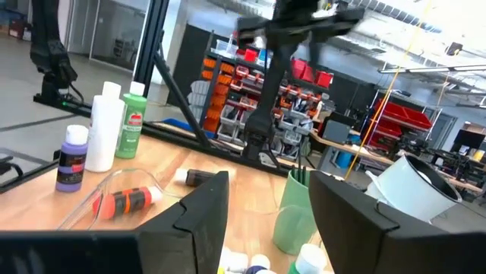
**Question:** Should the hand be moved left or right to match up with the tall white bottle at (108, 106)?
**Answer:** The answer is left.

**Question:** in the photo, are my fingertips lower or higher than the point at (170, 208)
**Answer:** The fingertips are higher in the photo.

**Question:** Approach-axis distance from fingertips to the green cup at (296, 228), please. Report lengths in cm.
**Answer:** Something like 21.3 cm.

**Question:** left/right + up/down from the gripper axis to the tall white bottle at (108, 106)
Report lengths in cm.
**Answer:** Move 24.4 cm to the left and 4.0 cm down.

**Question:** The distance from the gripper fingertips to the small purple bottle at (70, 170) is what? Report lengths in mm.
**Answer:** approx 371 mm

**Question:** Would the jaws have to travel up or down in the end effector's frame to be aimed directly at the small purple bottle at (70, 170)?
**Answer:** The gripper should go down.

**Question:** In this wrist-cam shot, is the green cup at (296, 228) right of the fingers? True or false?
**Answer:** true

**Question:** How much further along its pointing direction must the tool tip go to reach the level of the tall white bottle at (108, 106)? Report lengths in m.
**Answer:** About 0.318 m, forward only.

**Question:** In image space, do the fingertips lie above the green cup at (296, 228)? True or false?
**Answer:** True.

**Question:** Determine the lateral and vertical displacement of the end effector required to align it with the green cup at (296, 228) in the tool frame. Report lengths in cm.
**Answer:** To center the green cup at (296, 228) on the tool axis, the gripper moves 6.9 cm to the right and 20.8 cm down.

